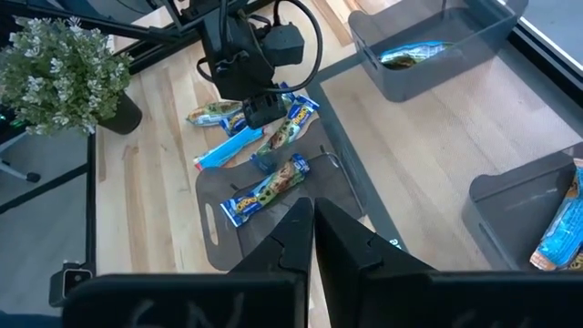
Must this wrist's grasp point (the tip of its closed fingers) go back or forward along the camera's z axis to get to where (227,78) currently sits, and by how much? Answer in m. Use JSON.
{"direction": "forward", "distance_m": 0.191}

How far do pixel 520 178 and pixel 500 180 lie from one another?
4.6 centimetres

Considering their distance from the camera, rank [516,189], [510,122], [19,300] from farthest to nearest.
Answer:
[19,300] > [510,122] > [516,189]

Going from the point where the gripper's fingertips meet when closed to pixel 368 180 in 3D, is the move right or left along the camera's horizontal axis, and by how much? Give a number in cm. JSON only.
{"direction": "right", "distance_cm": 9.7}

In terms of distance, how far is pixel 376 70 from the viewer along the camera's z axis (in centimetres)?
41.9

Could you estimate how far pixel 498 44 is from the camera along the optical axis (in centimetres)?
40.0

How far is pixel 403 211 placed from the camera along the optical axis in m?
0.38

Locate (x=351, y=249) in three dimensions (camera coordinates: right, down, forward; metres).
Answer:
(0.014, 0.020, 0.068)

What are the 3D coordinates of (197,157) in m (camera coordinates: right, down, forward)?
(-0.143, -0.007, 0.462)

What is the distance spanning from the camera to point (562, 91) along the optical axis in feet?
1.25

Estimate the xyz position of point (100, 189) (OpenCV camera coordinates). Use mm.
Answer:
(-345, 50, 539)

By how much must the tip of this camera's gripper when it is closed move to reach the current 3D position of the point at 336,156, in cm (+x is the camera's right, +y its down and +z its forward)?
(5.8, -2.6, 32.3)

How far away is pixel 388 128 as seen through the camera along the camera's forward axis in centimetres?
42.9

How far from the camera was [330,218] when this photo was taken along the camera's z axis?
0.09 meters

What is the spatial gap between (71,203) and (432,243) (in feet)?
6.44

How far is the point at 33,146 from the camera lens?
2.02 m

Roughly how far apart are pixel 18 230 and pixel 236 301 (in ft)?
7.71

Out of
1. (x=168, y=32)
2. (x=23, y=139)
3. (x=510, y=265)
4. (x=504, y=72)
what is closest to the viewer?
(x=510, y=265)

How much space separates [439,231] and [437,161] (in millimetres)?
92

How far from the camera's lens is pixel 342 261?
0.07 metres

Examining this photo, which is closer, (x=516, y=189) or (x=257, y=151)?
(x=516, y=189)

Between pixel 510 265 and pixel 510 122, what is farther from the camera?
pixel 510 122

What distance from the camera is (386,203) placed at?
386mm

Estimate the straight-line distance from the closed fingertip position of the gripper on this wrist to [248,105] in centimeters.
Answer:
30.2

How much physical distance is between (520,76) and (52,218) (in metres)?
2.16

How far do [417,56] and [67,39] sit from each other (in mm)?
508

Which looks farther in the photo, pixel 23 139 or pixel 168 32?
pixel 23 139
